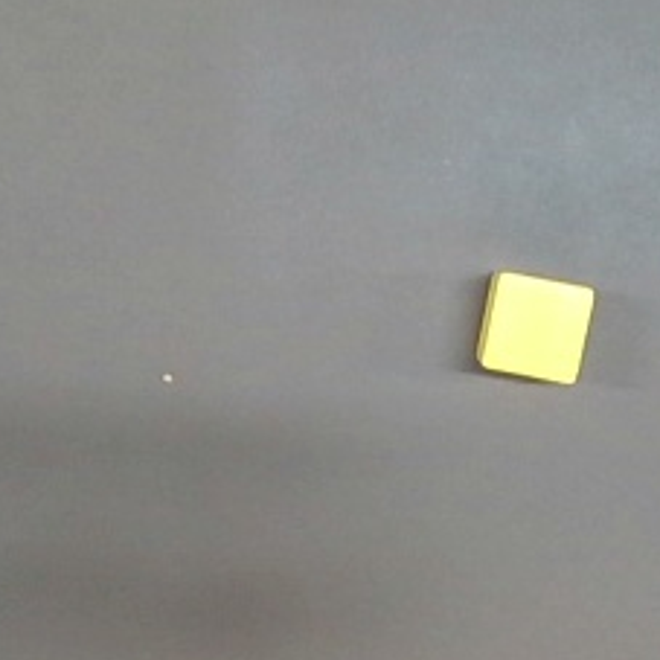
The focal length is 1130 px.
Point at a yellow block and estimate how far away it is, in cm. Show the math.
Location: (536, 321)
Edges: (483, 317), (585, 338)
Size in the image = sqrt((585 - 483)^2 + (338 - 317)^2) = 104 px
True size ≈ 5.3 cm
Distance from the camera = focal length * true size / size in the image = 1130 * 5.3 / 104 = 57.6 cm
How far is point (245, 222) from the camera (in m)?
0.610
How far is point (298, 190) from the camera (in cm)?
60.6
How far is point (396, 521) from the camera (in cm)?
63.9
